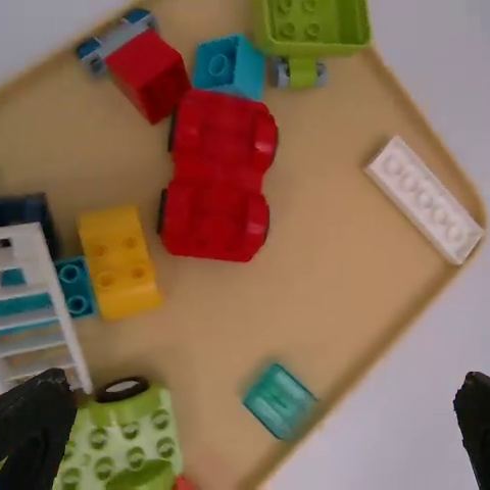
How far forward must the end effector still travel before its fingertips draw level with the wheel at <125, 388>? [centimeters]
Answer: Roughly 9.4 centimeters
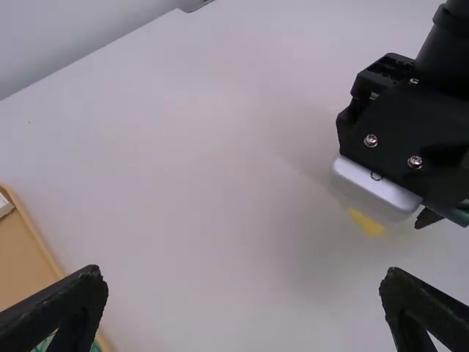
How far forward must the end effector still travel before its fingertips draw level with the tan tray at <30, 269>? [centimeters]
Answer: Roughly 11.3 centimeters
